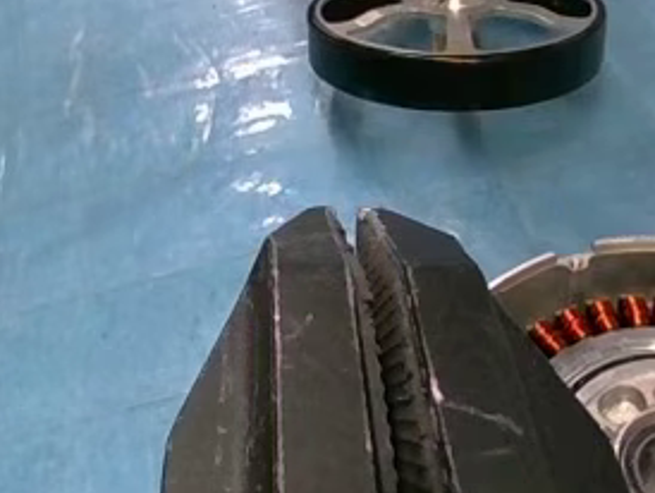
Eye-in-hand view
- Hey, which is nearer the camera, pixel [570, 319] or pixel [493, 367]?
- Pixel [493, 367].
- What's the depth of pixel [522, 362] in this frame? Don't use digits.
- Eight centimetres.
- How far is pixel [304, 84] from me, looking through this camera? Don't use digits.
- Twenty-nine centimetres.
- What's the camera's distance to pixel [326, 458]? Don't use digits.
- Seven centimetres.
- i need the depth for pixel [319, 343]
Don't use digits.
- Eight centimetres.
- Distance of pixel [333, 427] from the lens? Don't use digits.
- Seven centimetres.
- Between pixel [493, 367] and pixel [570, 319], what's the distance? Don't use digits.
- Twelve centimetres.
